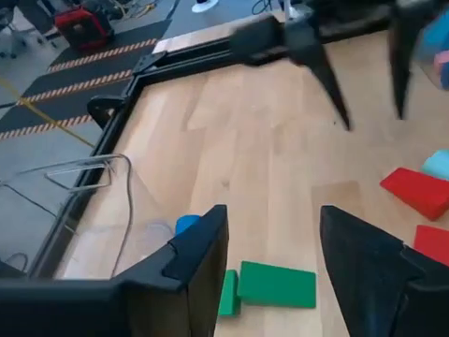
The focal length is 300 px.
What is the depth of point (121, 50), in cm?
291.8
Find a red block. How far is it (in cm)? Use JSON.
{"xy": [429, 193], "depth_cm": 26.0}
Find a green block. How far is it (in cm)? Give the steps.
Position in the image: (272, 285)
Endpoints: (240, 281), (315, 290)
Apparent size = sqrt((315 - 240)**2 + (290 - 281)**2) = 76 px
Actual size ~ 6.4 cm
Distance = focal length * actual size / apparent size = 300 * 6.4 / 76 = 25.3 cm
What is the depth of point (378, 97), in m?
0.378
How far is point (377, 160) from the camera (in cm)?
31.9
